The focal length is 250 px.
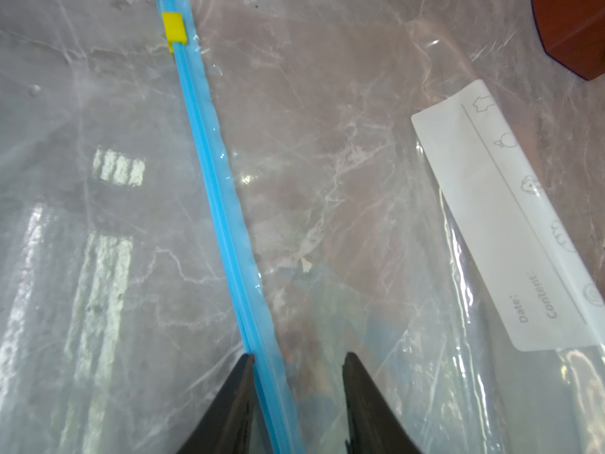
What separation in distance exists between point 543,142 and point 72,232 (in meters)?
0.35

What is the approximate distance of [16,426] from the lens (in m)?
0.07

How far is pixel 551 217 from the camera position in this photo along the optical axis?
13.4cm

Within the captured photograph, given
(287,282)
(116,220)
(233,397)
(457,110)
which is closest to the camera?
(233,397)

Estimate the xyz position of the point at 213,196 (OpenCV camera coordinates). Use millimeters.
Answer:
(-39, -12, 110)

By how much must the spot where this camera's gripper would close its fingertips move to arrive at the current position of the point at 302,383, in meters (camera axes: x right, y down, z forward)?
(0.000, 0.013, 0.013)

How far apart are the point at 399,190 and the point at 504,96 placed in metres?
0.17

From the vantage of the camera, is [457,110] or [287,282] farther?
[457,110]

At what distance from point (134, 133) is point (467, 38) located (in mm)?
281

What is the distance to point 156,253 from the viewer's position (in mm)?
98

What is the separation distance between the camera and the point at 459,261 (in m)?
0.16

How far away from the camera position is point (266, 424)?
10.1 centimetres

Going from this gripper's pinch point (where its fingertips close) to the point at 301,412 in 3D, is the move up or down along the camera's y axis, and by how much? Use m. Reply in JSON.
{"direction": "down", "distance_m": 0.023}

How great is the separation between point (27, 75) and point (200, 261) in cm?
9.2

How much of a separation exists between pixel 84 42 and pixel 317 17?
0.13 metres

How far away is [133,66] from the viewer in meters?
0.11

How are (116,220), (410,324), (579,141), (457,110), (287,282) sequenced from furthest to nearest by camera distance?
(579,141) → (457,110) → (410,324) → (287,282) → (116,220)

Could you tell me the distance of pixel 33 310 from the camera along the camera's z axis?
8.1cm

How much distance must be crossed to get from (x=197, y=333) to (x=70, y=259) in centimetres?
5.0

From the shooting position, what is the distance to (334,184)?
0.452 ft

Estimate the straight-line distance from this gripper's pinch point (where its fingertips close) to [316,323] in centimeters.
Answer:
2.4

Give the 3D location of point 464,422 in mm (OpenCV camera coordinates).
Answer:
(86, 97, 138)

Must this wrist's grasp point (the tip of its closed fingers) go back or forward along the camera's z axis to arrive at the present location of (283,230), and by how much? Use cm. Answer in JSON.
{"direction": "forward", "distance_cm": 2.5}

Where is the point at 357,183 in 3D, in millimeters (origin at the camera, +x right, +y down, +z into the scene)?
(31, -23, 144)

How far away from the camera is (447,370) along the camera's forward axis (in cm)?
14.1

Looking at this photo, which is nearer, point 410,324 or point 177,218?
point 177,218

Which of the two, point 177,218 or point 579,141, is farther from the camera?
point 579,141
